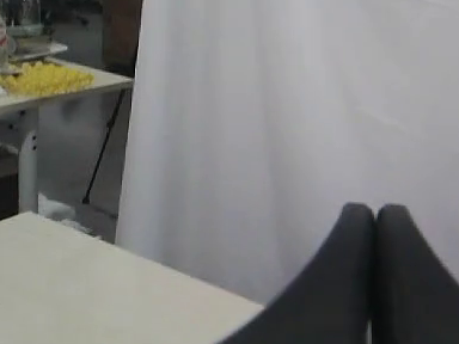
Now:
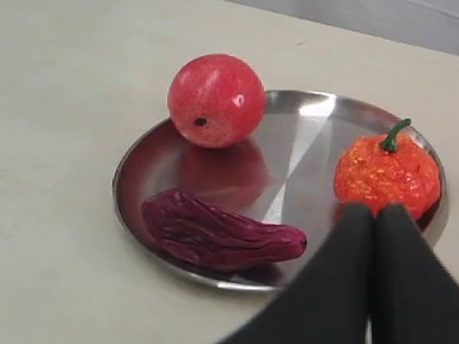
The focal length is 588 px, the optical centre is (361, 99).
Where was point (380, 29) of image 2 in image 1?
hidden
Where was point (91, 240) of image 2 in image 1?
out of view
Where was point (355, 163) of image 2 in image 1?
out of view
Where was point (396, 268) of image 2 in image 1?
on the gripper
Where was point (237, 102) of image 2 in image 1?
out of view
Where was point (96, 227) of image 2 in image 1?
out of view
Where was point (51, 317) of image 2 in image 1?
out of view
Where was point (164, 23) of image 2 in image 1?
[153, 317]
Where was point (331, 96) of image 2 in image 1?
out of view
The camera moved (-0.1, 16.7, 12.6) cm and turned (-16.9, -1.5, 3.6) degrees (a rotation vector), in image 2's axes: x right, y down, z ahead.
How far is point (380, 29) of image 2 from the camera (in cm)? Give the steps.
Match in image 1: hidden, so can't triangulate
Depth by eye ≈ 121.2 cm
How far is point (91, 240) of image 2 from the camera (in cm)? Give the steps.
Match in image 1: out of view, so can't triangulate
Depth by eye ≈ 42.4 cm
